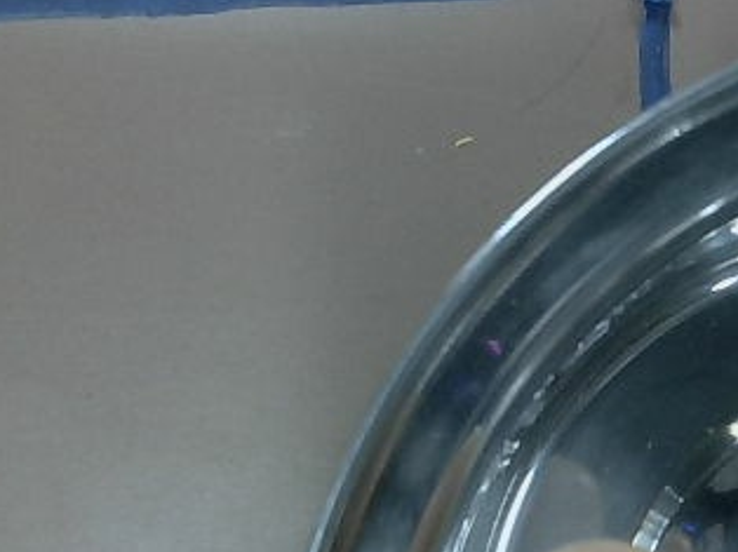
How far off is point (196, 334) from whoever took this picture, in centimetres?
About 30.7 cm.
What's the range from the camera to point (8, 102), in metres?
Its depth is about 0.325 m.
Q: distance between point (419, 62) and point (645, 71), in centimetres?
It comes to 6.2 cm.
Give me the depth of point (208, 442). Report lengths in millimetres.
About 302 mm.
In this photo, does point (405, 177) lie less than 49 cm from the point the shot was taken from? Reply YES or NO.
YES.
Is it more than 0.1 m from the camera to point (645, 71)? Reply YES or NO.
YES.
